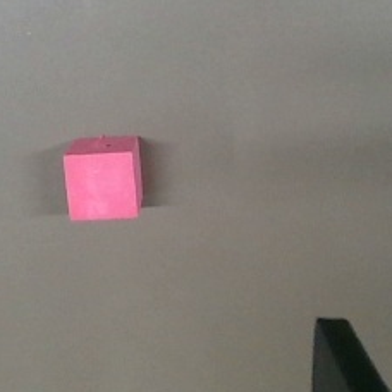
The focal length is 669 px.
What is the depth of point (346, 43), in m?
0.603
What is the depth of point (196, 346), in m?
0.661
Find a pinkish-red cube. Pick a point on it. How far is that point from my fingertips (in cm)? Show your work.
Where the fingertips would meet: at (118, 355), depth ~ 16.4 cm
Pinkish-red cube: at (105, 179), depth ~ 57.2 cm
Ahead = object depth - fingertip depth = 57.2 - 16.4 = 40.8 cm
Right of the fingertips ~ -3.6 cm
Down from the fingertips ~ 0.3 cm
Distance = sqrt(ahead**2 + right**2 + down**2) = sqrt(40.8**2 + (-3.6)**2 + 0.3**2) = 41.0 cm
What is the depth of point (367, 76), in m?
0.607
